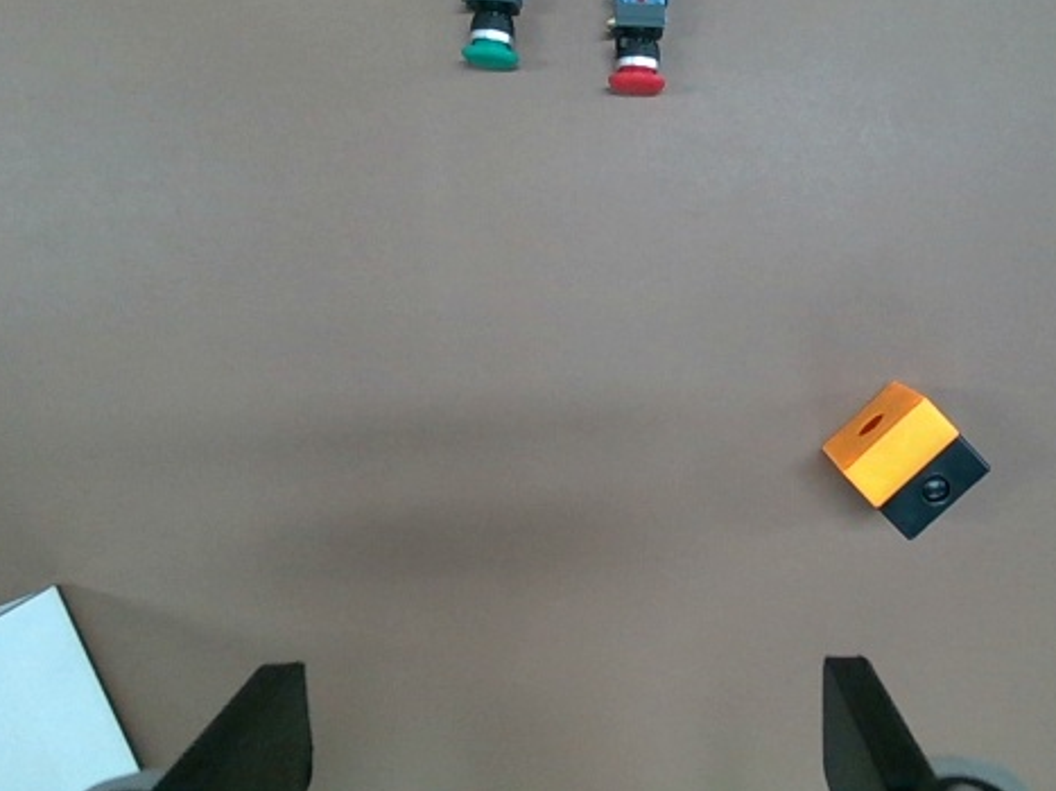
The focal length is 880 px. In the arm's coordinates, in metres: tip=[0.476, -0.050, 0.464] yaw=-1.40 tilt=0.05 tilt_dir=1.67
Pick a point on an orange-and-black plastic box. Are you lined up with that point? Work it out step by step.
Orange-and-black plastic box: pixel (905, 457)
Going straight down, the gripper lands at: (638, 364)
Offset right in the picture ≈ 0.174 m
Offset up in the picture ≈ -0.051 m
Picture right, in the arm's axes = (cos(yaw), sin(yaw)) = (cos(-1.40), sin(-1.40)) = (0.170, -0.985)
Picture up, in the arm's axes = (-sin(yaw), cos(yaw)) = (0.985, 0.170)
Move = offset right × picture right + offset up × picture up = 0.174 × (0.170, -0.985) + (-0.051) × (0.985, 0.170) = (-0.021, -0.180) m
New position = tip + move = (0.476, -0.050) + (-0.021, -0.180) = (0.455, -0.230) m
Distance to move = √((-0.021)² + (-0.180)²) = 0.181 m
Lined up (within 0.02 m)? 0.181 ≥ 0.02, so no
